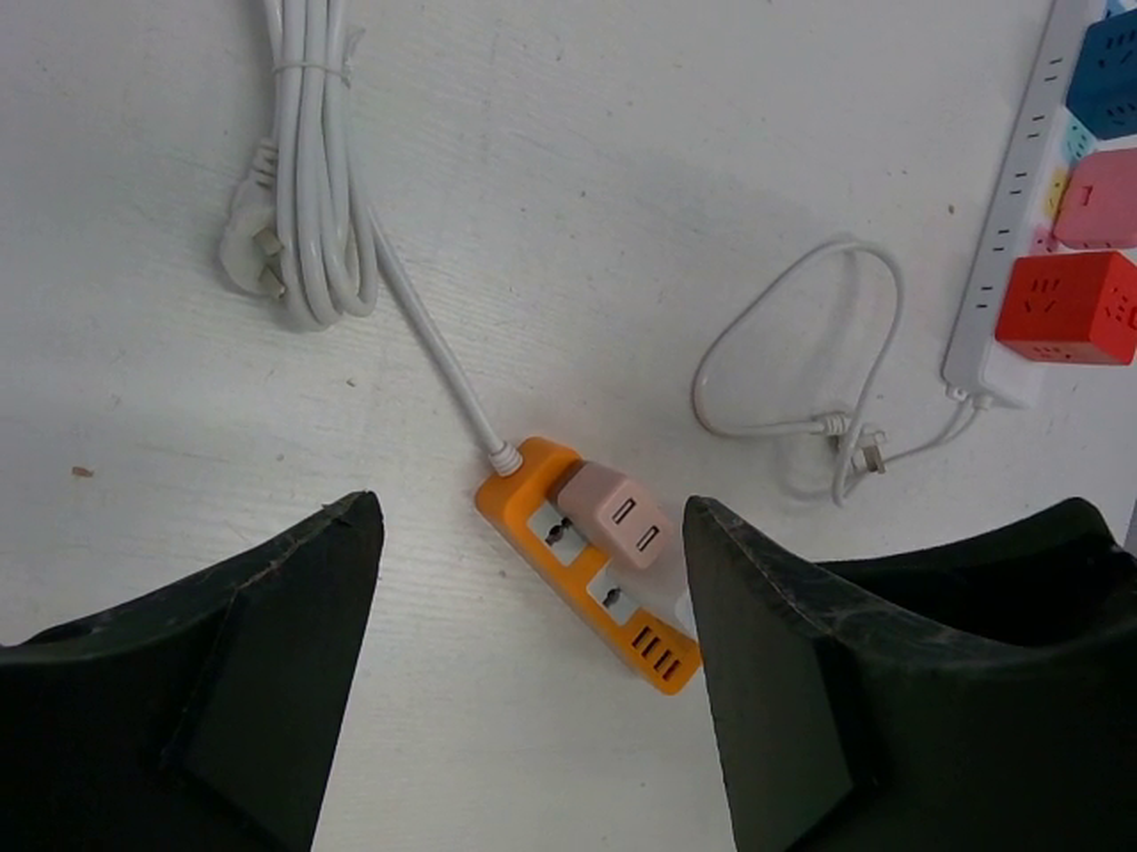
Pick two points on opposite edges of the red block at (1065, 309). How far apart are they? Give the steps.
Physical size ≈ 7.3 cm
Opposite edges: (1065, 254), (1065, 362)
Size in the image = 362 − 254 = 108 px
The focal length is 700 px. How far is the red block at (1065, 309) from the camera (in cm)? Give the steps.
Depth = focal length × physical size ÷ size in the image = 700 × 7.3 ÷ 108 = 47.3 cm
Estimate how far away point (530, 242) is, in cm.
33.6
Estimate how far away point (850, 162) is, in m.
0.427
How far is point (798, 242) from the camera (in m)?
0.416
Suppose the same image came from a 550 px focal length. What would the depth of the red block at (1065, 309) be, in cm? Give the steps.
Depth = focal length × physical size ÷ size in the image = 550 × 7.3 ÷ 108 = 37.2 cm
